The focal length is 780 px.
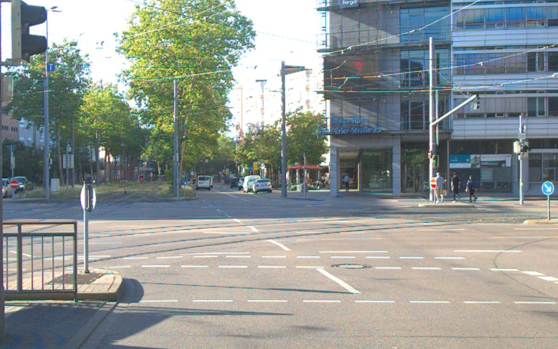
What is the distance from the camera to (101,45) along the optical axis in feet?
75.5

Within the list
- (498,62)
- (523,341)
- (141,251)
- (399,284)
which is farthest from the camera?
(498,62)

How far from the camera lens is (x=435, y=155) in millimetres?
58562

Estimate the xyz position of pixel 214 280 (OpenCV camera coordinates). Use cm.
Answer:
(-98, 154, 1193)

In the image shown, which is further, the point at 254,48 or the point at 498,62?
the point at 254,48

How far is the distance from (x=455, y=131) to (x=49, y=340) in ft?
184

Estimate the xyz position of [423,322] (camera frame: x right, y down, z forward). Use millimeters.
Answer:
(1581, 1541, 8648)

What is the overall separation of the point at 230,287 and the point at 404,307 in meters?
2.87

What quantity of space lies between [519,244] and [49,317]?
514 inches

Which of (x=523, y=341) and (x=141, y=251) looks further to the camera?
(x=141, y=251)

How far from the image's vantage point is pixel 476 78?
60.8 metres

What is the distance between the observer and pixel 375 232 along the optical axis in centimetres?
2271

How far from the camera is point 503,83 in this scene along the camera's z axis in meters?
60.4

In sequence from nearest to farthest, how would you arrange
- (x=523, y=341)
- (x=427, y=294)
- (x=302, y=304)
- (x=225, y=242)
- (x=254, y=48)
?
(x=523, y=341) → (x=302, y=304) → (x=427, y=294) → (x=225, y=242) → (x=254, y=48)

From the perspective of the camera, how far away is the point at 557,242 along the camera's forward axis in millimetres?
19175

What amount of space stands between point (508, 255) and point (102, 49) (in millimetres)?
16865

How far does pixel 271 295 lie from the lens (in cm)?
1055

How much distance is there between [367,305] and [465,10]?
5467cm

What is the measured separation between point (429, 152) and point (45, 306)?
51.9m

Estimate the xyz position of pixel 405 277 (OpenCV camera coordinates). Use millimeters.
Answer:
(1992, 1546, 12391)

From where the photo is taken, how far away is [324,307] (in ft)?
31.4

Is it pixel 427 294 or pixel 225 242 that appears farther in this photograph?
pixel 225 242

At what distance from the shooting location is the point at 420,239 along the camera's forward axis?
19.8 m
